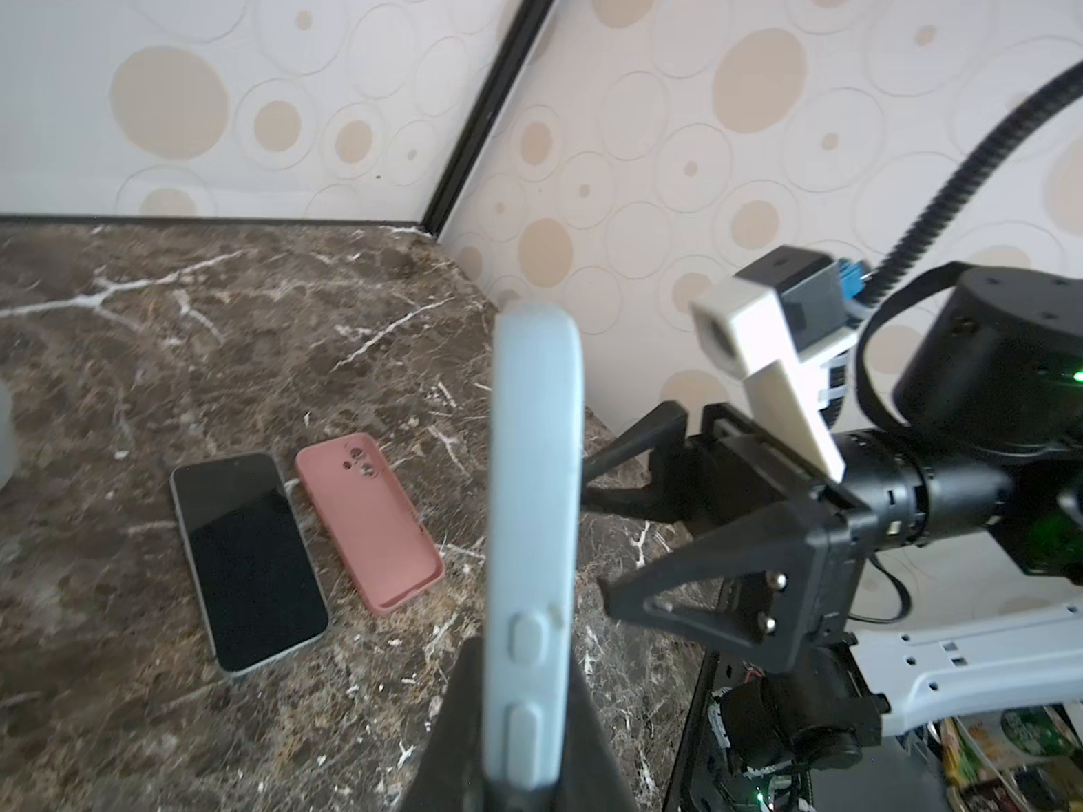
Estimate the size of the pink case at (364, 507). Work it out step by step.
Actual span: about 15.1 cm
Edges: (330, 440), (411, 598)
Span in the image = sqrt((411 - 330)^2 + (598 - 440)^2) = 178 px
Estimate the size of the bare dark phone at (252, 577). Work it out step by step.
Actual span: about 14.5 cm
Edges: (215, 460), (278, 656)
Span in the image = sqrt((278 - 215)^2 + (656 - 460)^2) = 206 px
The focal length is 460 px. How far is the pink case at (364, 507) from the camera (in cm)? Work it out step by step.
Distance = focal length * actual span / span in the image = 460 * 15.1 / 178 = 39.0 cm
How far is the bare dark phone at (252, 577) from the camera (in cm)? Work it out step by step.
Distance = focal length * actual span / span in the image = 460 * 14.5 / 206 = 32.4 cm
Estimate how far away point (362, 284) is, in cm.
60.9
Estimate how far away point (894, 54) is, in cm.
50.4
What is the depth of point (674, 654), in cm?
49.4
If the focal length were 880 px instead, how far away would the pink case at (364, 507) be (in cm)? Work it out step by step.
Distance = focal length * actual span / span in the image = 880 * 15.1 / 178 = 74.7 cm
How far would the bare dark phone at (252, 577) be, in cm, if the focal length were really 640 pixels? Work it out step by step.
Distance = focal length * actual span / span in the image = 640 * 14.5 / 206 = 45.0 cm
